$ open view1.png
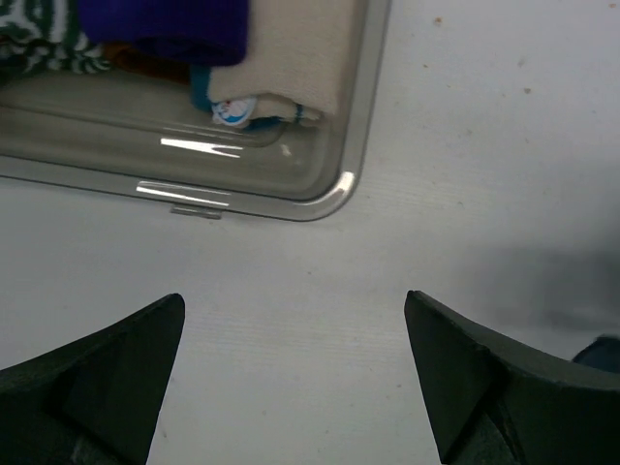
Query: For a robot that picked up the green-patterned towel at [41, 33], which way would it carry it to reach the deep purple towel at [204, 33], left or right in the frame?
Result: Right
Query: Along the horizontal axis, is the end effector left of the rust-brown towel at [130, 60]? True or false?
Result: False
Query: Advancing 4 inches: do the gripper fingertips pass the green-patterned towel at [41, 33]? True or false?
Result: False
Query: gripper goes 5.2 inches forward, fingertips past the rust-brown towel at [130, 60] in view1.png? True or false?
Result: False
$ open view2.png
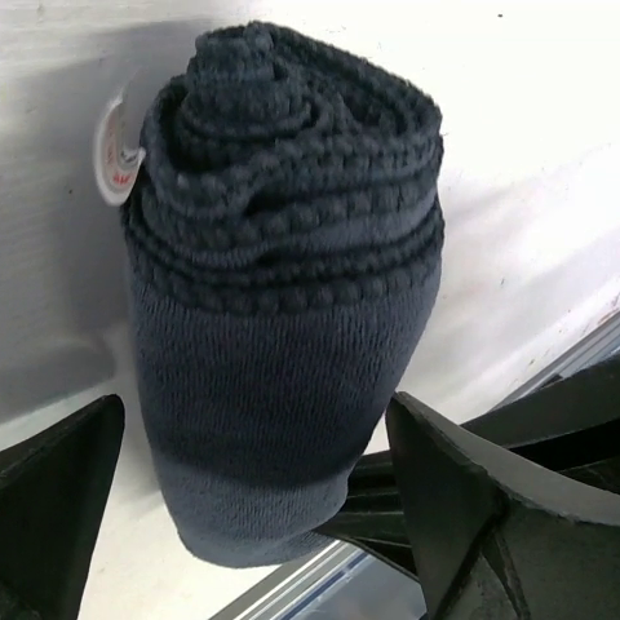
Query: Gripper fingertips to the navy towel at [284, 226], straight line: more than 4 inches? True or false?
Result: False
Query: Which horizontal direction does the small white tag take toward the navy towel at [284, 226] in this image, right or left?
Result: Right
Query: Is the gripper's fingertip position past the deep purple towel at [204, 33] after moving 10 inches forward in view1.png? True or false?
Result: True
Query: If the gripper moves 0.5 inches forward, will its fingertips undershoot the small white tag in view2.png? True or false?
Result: True
